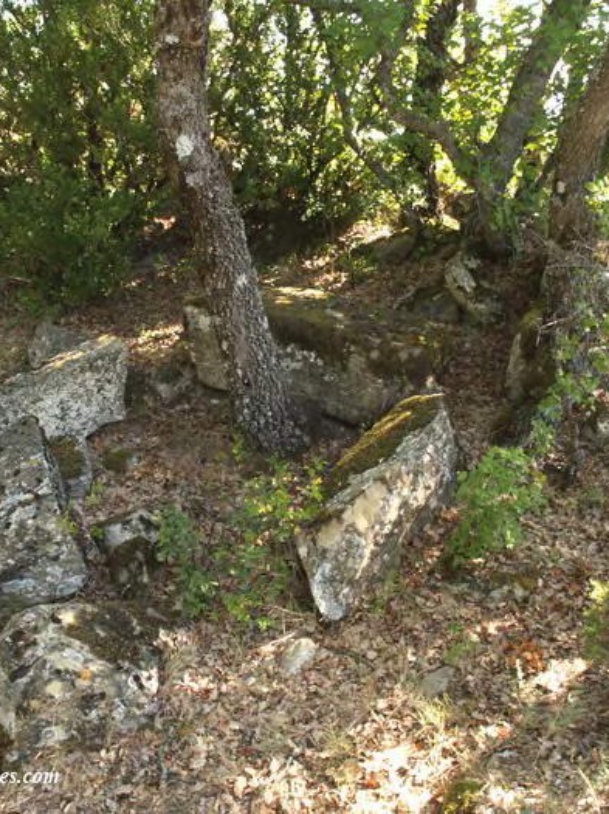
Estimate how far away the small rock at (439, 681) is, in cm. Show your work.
Opposite edges: (419, 690), (455, 673)
Physical span ≈ 25.3 cm
Apparent span = √((455 - 419)² + (690 - 673)²) = 40 px
Focal length ≈ 640 px
Distance from the camera = focal length × physical span / apparent span = 640 × 25.3 / 40 = 404.8 cm
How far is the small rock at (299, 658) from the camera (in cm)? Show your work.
Opposite edges: (313, 640), (282, 672)
Physical span ≈ 30.4 cm
Apparent span = √((313 - 282)² + (672 - 640)²) = 45 px
Distance from the camera = focal length × physical span / apparent span = 640 × 30.4 / 45 = 432.4 cm
